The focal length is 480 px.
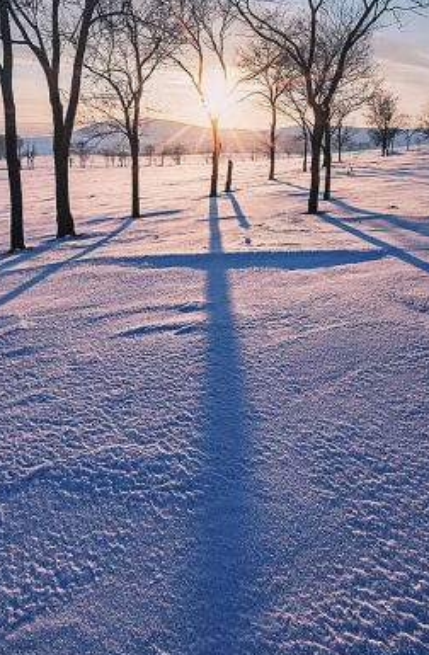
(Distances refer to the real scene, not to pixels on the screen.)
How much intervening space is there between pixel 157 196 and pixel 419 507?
22.2 metres

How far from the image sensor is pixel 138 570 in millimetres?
2024

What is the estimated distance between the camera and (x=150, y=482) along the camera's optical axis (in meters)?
2.47

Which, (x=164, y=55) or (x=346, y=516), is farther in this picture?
(x=164, y=55)

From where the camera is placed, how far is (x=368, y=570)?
2.08 m

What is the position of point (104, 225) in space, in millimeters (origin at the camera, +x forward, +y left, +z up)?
(13641, 3356, 3226)

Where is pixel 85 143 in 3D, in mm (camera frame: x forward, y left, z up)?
(18232, 5427, 7849)

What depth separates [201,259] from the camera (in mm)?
6667

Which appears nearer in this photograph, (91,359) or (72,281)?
(91,359)

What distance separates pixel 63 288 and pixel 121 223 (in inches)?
347

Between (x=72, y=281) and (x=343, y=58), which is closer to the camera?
(x=72, y=281)

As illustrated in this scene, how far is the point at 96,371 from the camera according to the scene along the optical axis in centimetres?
344

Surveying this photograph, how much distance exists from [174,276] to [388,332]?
2.60m

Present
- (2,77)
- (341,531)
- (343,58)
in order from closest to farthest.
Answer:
(341,531) → (2,77) → (343,58)

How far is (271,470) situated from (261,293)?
9.01 ft

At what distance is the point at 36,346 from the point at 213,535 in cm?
229

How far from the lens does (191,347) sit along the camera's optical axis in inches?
150

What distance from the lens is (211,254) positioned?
696 centimetres

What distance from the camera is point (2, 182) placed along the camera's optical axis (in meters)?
35.1

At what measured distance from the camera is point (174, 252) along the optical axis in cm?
705

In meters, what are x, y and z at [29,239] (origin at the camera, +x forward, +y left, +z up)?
(10.42, 4.33, 2.17)

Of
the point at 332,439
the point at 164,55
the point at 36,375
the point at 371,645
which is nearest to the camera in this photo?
the point at 371,645

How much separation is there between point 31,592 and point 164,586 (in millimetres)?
489
